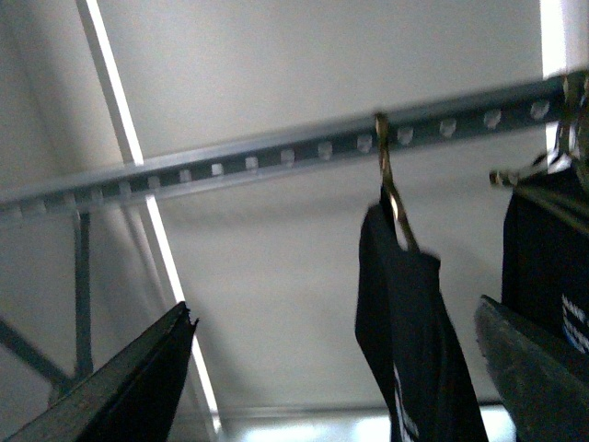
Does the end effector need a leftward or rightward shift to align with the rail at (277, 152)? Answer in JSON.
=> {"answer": "left"}
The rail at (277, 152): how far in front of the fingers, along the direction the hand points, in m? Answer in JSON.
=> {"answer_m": 0.404}
